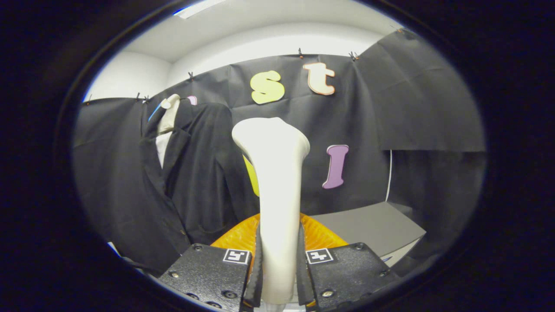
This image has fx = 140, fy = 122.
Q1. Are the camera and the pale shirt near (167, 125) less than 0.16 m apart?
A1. no

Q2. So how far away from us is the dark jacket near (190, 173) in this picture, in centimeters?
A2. The camera sees the dark jacket near (190, 173) at a depth of 30 cm.

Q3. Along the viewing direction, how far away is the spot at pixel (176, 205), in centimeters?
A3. Along the camera's viewing axis, the spot at pixel (176, 205) is 30 cm out.

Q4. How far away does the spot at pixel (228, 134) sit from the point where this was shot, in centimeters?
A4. Seen from the camera, the spot at pixel (228, 134) lies at a depth of 32 cm.

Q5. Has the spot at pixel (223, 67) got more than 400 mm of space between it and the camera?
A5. yes

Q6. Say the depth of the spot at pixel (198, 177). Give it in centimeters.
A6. The depth of the spot at pixel (198, 177) is 30 cm.

